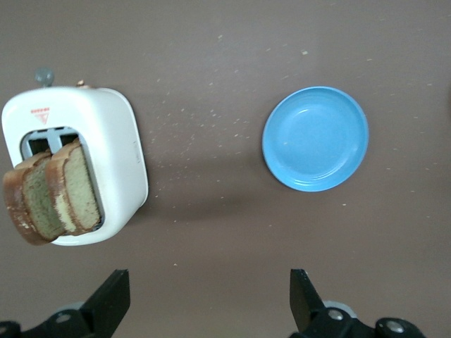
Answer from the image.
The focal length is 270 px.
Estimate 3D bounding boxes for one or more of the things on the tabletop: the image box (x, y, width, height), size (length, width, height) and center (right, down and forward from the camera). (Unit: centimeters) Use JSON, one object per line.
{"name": "blue plate", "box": [262, 87, 107, 105], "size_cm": [19.5, 19.1, 2.2], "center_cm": [16.9, -5.4, 52.0]}

